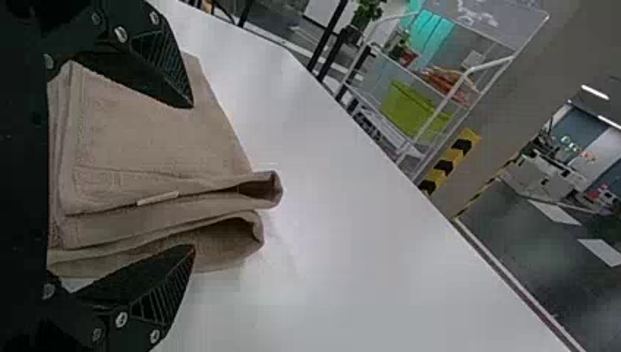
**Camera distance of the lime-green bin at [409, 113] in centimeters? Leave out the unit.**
172.0

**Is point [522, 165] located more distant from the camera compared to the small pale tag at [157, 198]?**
yes

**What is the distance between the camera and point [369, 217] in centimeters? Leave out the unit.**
43.2

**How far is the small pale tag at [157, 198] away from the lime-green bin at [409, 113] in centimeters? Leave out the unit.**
163.9

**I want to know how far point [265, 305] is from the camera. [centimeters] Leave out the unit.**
24.1

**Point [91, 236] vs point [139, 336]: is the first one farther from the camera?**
yes

